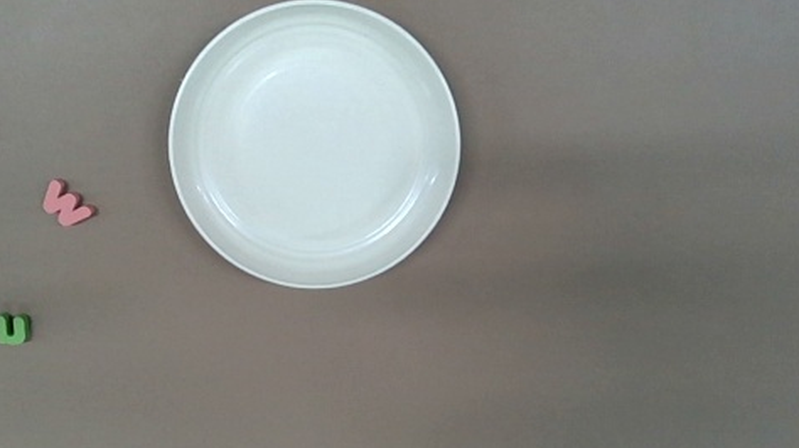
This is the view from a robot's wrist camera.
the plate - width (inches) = 8
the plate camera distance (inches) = 18
